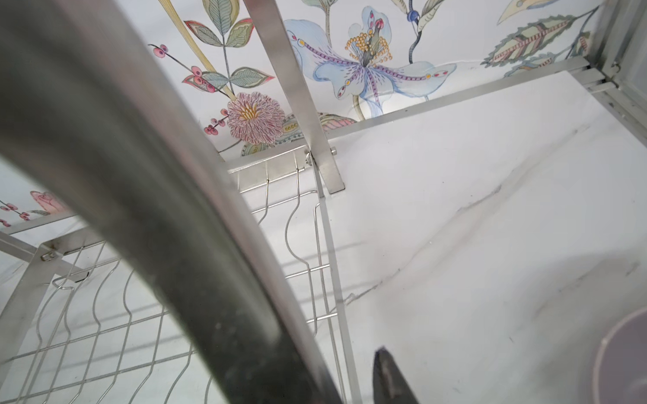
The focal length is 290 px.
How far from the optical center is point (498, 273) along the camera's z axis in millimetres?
244

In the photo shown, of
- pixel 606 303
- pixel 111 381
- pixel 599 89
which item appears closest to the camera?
pixel 606 303

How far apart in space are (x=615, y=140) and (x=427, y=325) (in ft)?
0.812

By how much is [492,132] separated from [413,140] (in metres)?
0.086

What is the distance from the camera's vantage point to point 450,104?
377 millimetres

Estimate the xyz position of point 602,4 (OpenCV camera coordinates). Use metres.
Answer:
(0.326, -0.215, 0.339)

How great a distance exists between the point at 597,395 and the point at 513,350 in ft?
0.247

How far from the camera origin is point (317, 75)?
1.325 feet

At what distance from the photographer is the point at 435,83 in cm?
41.1

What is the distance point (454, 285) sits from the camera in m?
0.250

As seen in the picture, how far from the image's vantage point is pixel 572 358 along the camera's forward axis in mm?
200

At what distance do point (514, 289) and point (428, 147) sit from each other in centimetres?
17.2

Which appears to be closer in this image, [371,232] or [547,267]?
[547,267]

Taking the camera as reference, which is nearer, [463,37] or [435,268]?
[435,268]

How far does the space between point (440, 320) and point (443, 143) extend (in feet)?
0.631

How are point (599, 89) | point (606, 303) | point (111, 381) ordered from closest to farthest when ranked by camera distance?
1. point (606, 303)
2. point (111, 381)
3. point (599, 89)

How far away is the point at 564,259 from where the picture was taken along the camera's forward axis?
0.235m

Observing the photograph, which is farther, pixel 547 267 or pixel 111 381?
pixel 111 381

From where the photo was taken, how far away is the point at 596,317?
208mm

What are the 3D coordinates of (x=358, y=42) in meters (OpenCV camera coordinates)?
(0.045, -0.195, 0.375)

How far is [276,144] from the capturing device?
475 millimetres

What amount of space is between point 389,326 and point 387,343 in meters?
0.013

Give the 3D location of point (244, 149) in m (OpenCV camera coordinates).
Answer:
(-0.131, -0.081, 0.480)
